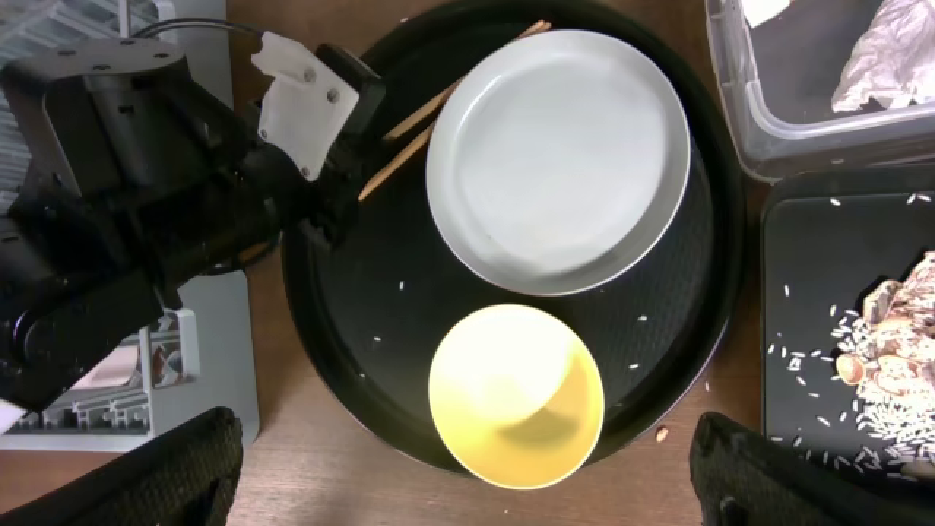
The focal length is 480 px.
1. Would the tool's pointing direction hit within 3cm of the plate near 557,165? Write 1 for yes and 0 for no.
0
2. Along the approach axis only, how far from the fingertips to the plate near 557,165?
Approximately 0.275m.
